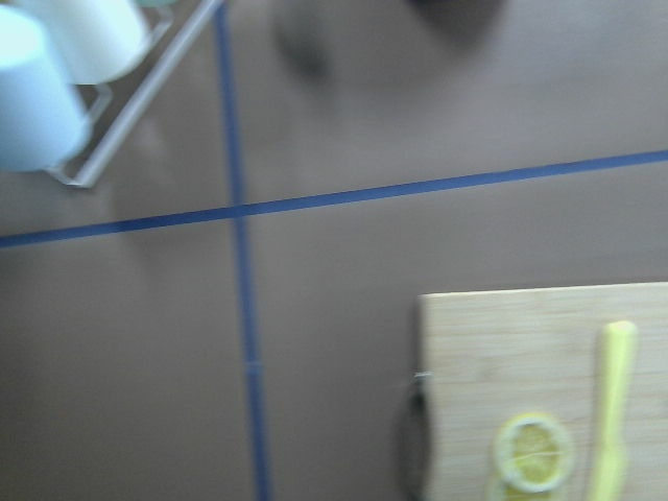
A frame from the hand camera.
[request] Estimate, in the real 3D scene, the distance from the surface at <95, 366> to the surface at <22, 111>.
[reply] 21.7 cm
[request] Estimate depth: the surface at <22, 111>.
[reply] 30.4 cm
[request] Along the viewing direction, how far away is the surface at <95, 366>?
[reply] 41.5 cm
[request] Where along the depth axis is the surface at <340, 410>, counting from the camera?
[reply] 41.3 cm
[request] I'd like the distance from the camera to the surface at <168, 346>.
[reply] 41.7 cm
